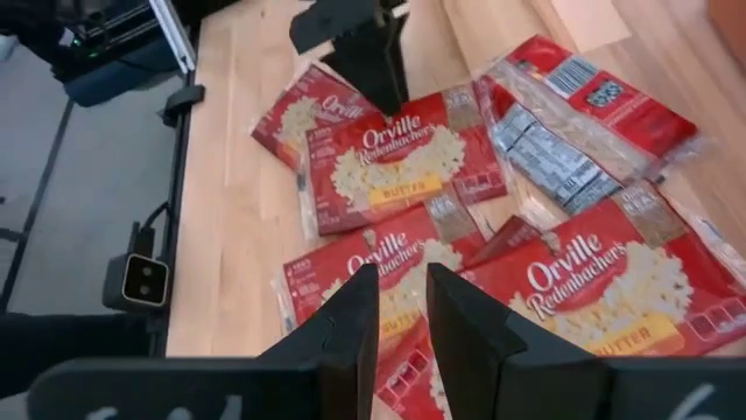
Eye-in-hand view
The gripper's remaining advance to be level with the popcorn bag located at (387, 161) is 22.4 cm.
